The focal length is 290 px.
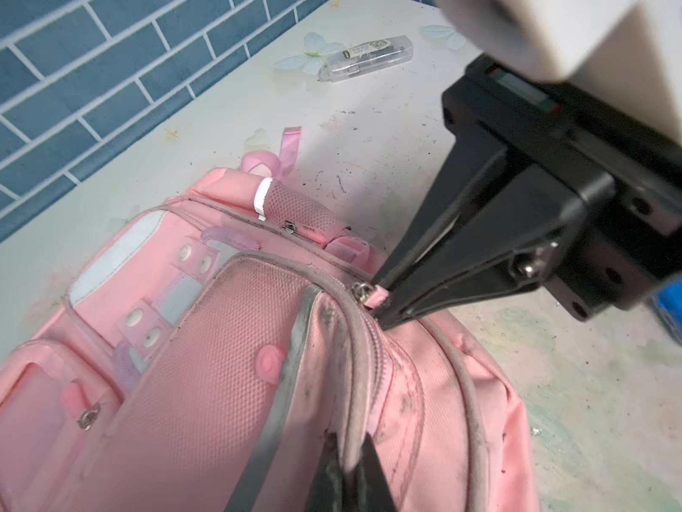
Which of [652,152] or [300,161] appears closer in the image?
[652,152]

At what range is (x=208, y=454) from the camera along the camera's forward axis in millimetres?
116

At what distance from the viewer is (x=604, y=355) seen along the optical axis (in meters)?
0.235

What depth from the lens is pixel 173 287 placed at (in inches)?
9.19

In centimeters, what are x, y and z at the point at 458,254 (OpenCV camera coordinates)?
(4.3, 0.0, 10.5)

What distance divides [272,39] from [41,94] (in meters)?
0.364

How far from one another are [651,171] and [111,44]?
0.558m

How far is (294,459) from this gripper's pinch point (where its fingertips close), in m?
0.018

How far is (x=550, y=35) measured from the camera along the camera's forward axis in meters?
0.049

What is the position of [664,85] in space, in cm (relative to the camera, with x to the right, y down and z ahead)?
(7.0, -3.4, 6.4)

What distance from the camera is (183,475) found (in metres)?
0.117

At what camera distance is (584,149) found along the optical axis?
0.303 ft

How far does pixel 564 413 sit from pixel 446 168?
9.05 inches

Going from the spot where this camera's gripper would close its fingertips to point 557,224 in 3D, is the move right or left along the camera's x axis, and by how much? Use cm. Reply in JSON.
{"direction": "right", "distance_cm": 6.5}

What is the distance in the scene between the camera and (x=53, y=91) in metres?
0.383

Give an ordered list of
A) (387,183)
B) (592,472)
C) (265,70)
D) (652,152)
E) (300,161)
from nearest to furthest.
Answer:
(652,152)
(592,472)
(387,183)
(300,161)
(265,70)

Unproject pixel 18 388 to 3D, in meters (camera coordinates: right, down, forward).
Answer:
(-0.259, 0.099, 0.226)

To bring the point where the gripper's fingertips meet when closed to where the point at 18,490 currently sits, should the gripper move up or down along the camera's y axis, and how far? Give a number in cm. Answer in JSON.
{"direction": "down", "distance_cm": 9.1}

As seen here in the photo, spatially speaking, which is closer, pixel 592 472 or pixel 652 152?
pixel 652 152

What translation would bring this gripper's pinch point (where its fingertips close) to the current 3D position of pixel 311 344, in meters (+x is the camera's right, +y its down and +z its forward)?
(-0.012, -0.027, 0.016)

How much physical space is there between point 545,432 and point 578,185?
8.54 inches

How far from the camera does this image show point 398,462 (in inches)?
3.53

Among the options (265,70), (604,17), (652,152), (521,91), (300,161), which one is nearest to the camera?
(604,17)

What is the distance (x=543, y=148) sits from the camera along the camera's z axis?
9.5cm

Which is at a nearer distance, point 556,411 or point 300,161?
point 556,411

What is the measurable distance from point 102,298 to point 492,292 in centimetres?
29.5

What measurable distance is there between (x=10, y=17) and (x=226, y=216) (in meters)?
0.331
